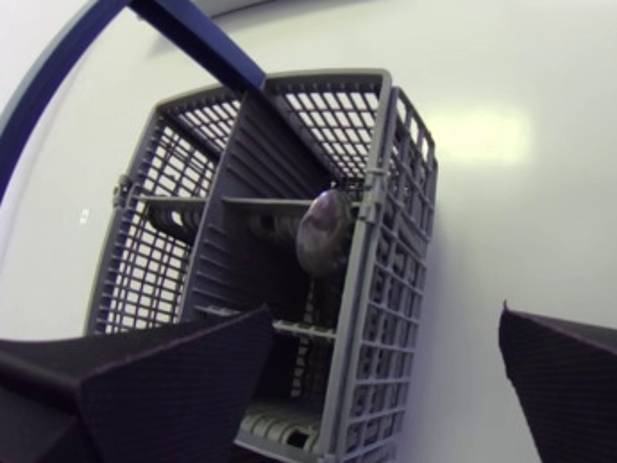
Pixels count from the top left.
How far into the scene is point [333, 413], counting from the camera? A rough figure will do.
~126 millimetres

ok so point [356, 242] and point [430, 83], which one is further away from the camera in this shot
Point [430, 83]

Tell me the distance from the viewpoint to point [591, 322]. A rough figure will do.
~187 millimetres

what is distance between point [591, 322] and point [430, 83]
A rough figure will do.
~209 millimetres

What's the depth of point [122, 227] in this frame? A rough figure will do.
~213 millimetres

